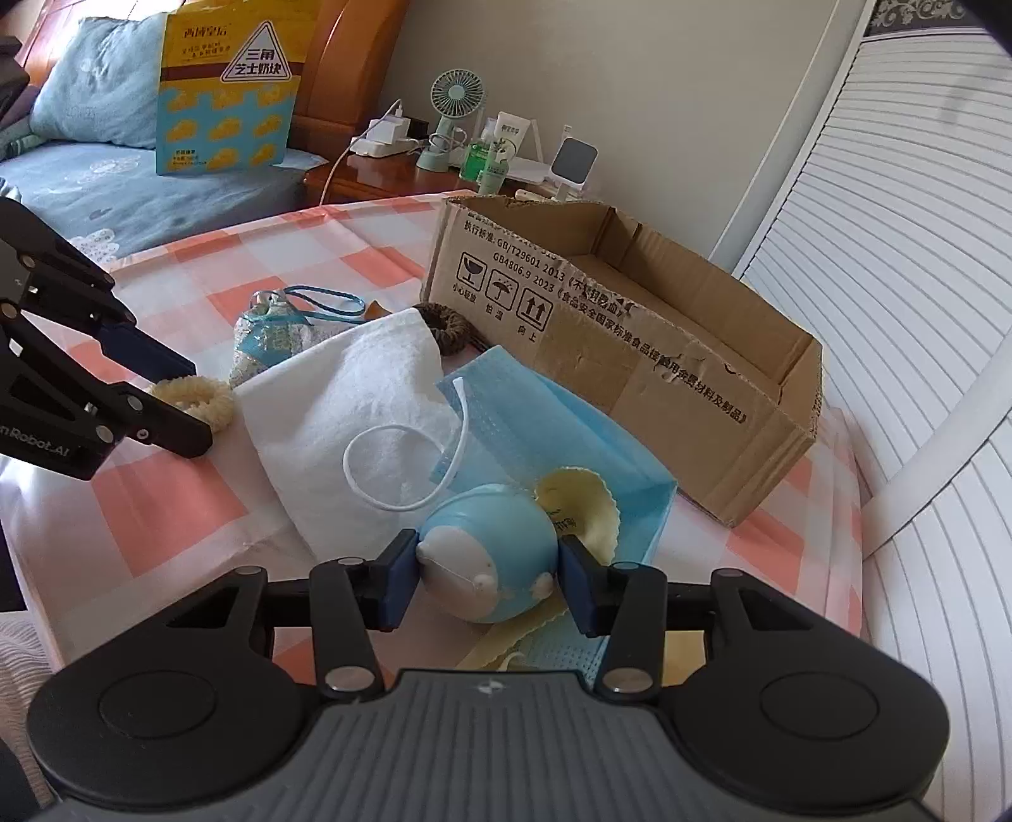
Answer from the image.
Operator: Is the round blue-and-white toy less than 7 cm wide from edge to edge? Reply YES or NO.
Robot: YES
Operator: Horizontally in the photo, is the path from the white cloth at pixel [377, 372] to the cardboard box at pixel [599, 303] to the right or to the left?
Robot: right
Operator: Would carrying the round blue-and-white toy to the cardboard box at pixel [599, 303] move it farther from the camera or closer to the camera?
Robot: farther
